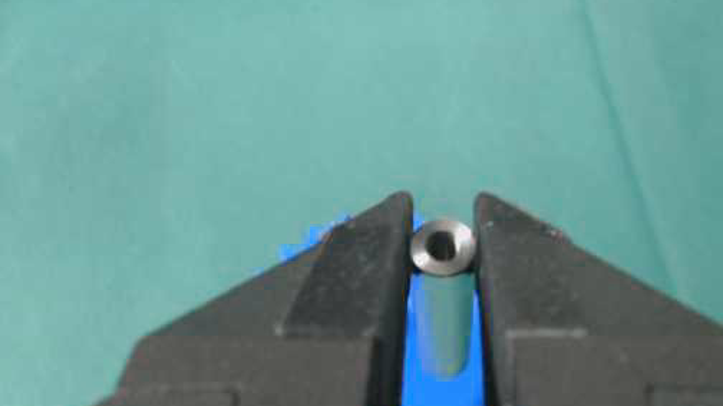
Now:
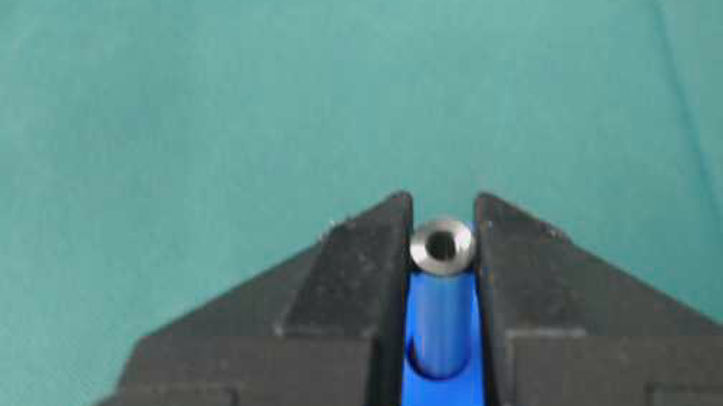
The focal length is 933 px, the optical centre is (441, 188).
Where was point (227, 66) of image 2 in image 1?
[198, 82]
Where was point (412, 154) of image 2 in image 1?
[368, 158]
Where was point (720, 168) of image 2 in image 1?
[645, 165]
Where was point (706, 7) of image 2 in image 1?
[633, 21]
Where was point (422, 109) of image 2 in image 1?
[377, 118]
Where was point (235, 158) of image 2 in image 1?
[208, 166]
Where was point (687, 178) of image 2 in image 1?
[615, 175]
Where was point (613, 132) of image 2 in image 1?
[549, 135]
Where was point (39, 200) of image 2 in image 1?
[29, 207]
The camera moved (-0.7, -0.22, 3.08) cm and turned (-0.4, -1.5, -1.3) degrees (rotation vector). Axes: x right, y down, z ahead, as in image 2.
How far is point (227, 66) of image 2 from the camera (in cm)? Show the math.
Same point in image 1: (198, 82)
Lens distortion: small
Without the rotation = (198, 82) rotated by (0.4, 1.5, 1.3) degrees = (226, 71)
Disparity in y = 71 − 66 = 5 px, too small to triangulate
Depth by eye ≈ 29.6 cm
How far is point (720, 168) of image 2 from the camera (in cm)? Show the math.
Same point in image 1: (645, 165)
Lens distortion: small
Without the rotation = (645, 165) rotated by (0.4, 1.5, 1.3) degrees = (671, 163)
Disparity in x = 671 − 720 = -49 px
Pixels from centre = 671 − 441 = 230 px
Depth = (focal length × move right − pixels from centre × move ahead) ÷ disparity = (933 × (-0.7) − 230 × 3.08) ÷ (-49) = (-653.1 − 708.4) ÷ (-49) = -1361.5 ÷ (-49) = 27.8 cm
